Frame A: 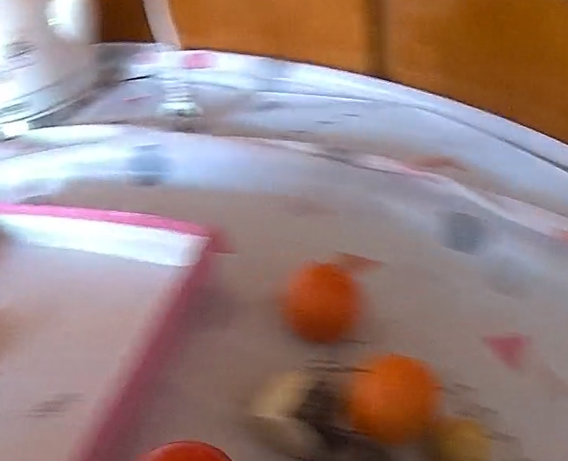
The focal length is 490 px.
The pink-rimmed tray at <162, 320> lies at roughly 21.6 centimetres from the camera.
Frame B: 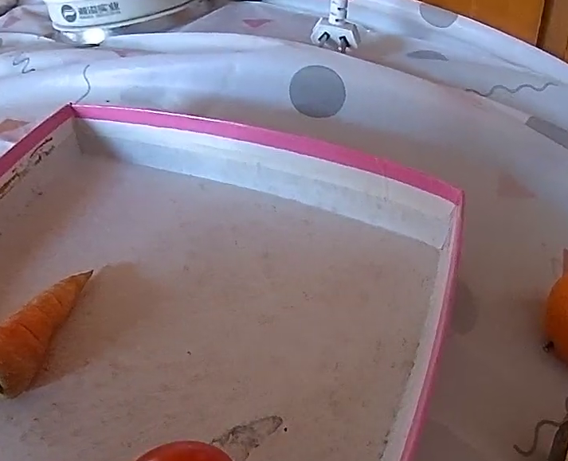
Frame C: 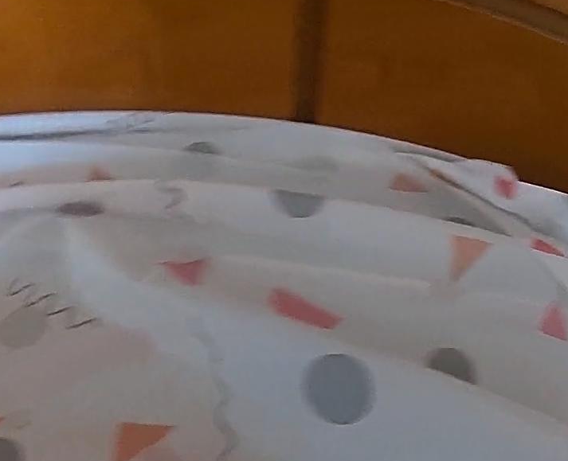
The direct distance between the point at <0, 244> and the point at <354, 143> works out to 26.6 centimetres.
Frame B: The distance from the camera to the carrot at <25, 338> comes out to 13.8 centimetres.
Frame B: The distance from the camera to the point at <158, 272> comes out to 18.0 centimetres.
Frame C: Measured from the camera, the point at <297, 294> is 26.8 centimetres away.
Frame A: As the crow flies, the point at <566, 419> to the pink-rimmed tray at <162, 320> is 21.2 centimetres.
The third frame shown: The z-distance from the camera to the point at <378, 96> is 37.1 centimetres.
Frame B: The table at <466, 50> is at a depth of 35.3 centimetres.
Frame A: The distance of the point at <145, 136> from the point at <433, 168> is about 21.6 centimetres.
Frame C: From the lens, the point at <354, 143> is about 38.1 centimetres away.
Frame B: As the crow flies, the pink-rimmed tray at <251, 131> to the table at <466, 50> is 24.1 centimetres.
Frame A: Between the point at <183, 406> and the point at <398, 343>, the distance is 11.5 centimetres.
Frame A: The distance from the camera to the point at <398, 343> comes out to 24.6 centimetres.
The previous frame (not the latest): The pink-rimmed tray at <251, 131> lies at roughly 20.7 centimetres from the camera.
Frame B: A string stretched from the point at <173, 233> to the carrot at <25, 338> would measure 7.6 centimetres.
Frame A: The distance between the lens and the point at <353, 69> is 44.6 centimetres.
